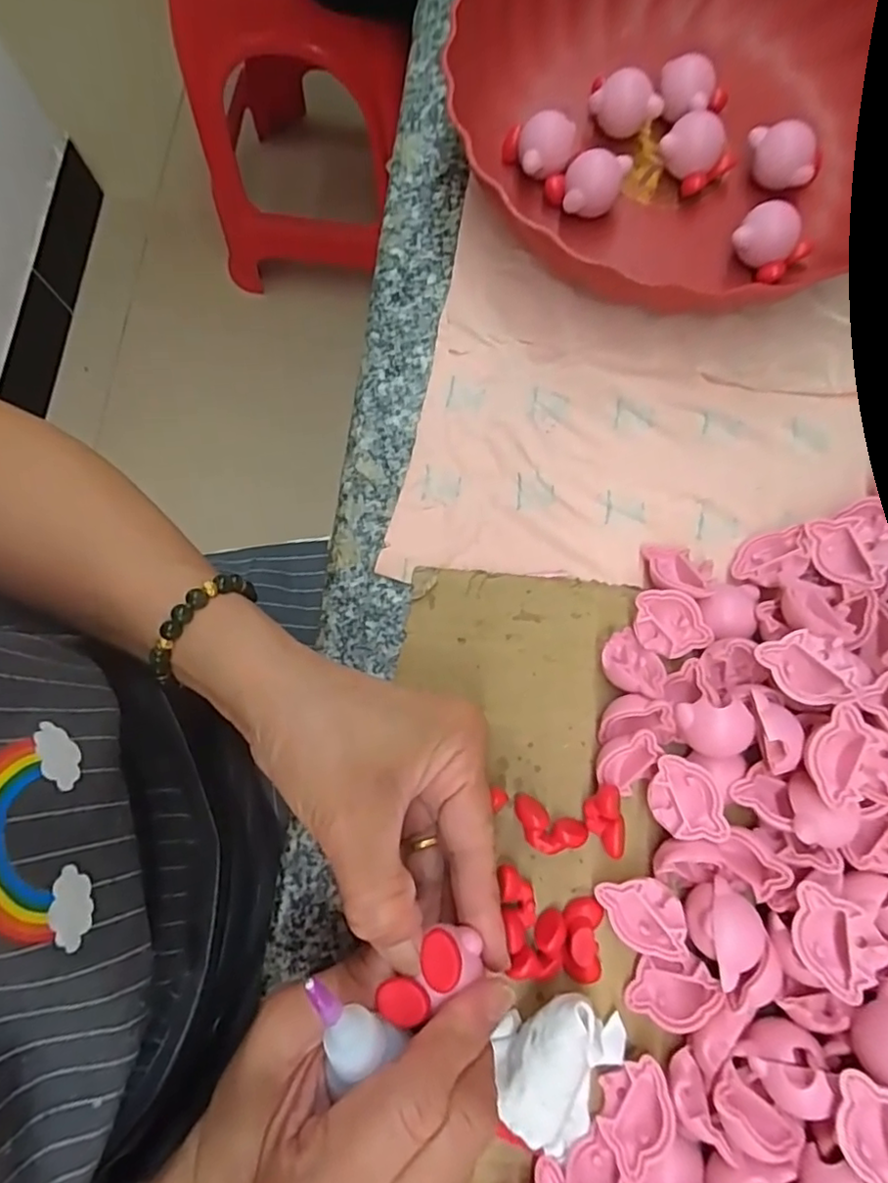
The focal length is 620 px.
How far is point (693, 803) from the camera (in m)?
0.24
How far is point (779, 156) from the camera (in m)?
0.31
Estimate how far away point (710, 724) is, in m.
0.24
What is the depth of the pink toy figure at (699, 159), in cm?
32.5
